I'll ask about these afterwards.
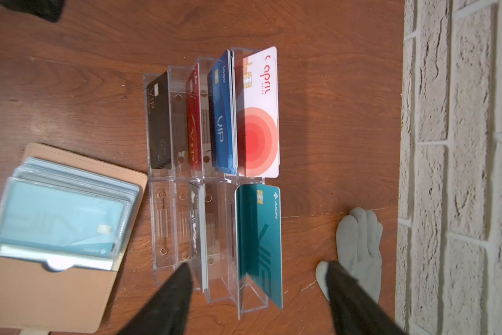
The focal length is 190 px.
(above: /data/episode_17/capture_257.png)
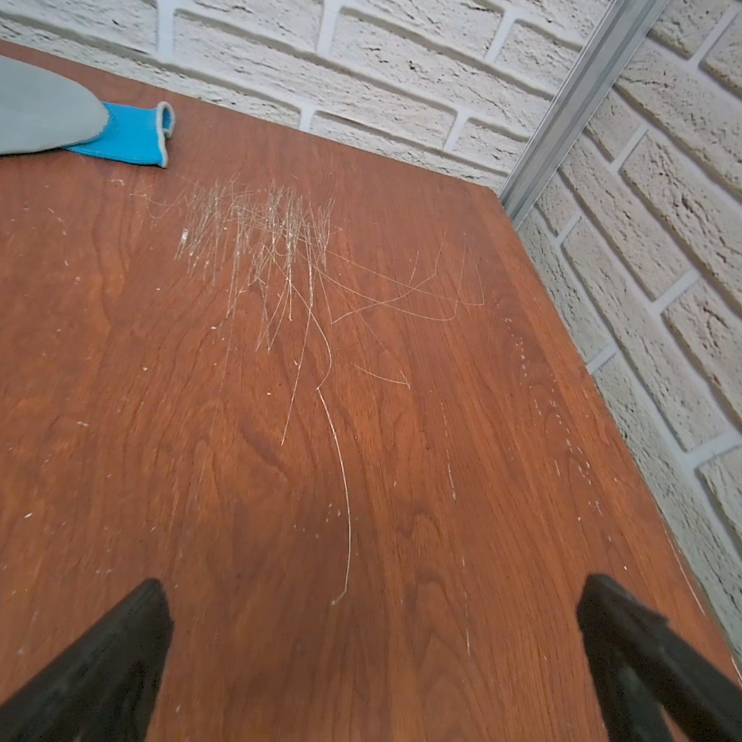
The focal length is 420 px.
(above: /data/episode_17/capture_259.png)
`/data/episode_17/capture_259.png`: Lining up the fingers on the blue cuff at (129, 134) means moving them 191 mm to the left and 90 mm up.
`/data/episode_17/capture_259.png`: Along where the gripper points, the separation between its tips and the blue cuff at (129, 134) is 314 mm.
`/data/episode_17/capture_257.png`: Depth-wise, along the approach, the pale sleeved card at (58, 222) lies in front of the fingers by 78 mm.
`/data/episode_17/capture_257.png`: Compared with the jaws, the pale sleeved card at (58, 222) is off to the left.
